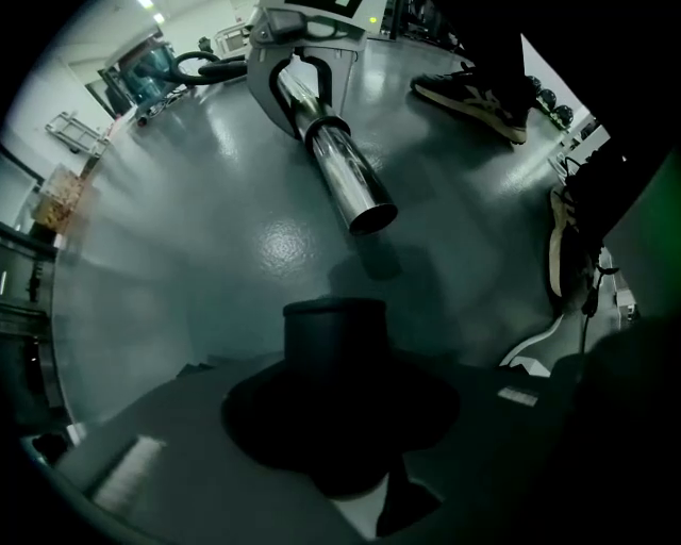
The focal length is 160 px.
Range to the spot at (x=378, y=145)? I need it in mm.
It's roughly 172 millimeters from the lens.

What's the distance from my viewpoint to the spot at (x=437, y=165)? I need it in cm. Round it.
Somewhere near 17 centimeters.

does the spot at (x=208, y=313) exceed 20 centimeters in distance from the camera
No.

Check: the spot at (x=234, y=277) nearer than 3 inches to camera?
No.

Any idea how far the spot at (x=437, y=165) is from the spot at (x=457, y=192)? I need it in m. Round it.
Estimated: 0.04 meters.

